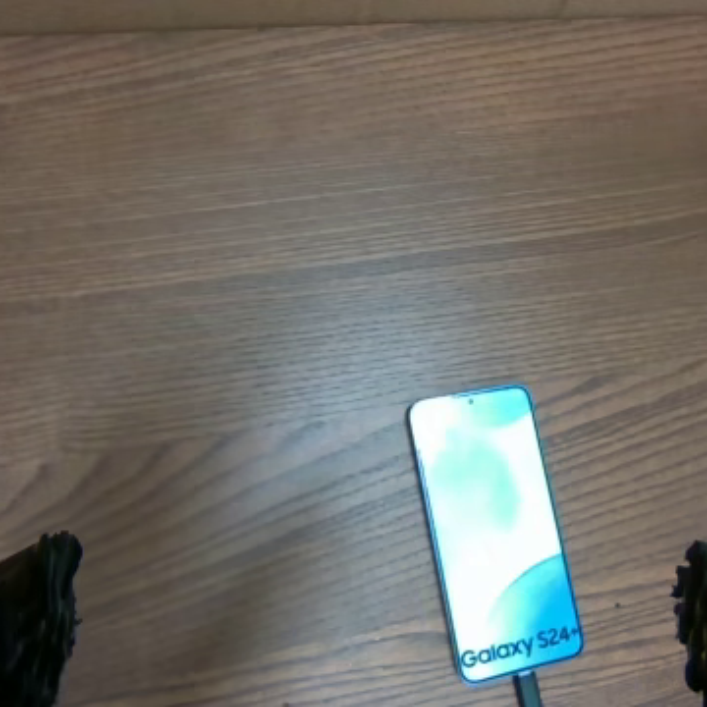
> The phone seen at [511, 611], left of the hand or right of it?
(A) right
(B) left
A
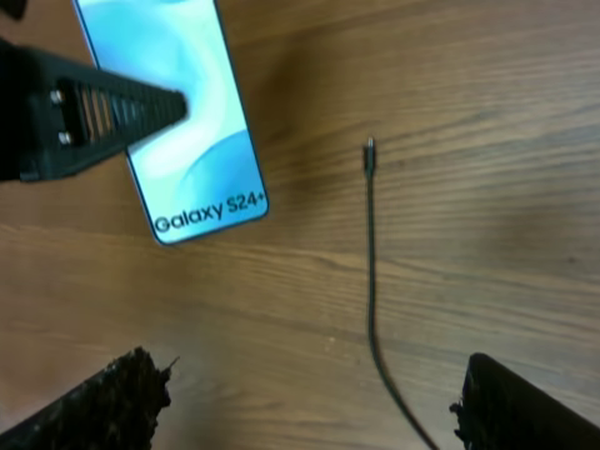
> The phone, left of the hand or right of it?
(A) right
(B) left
B
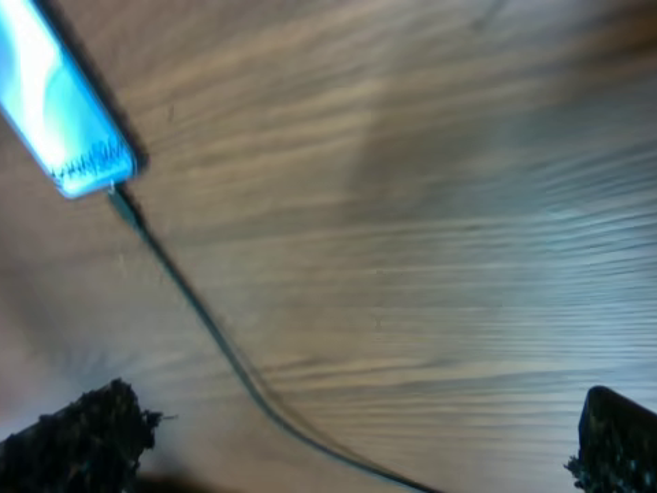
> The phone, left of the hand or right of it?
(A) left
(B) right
A
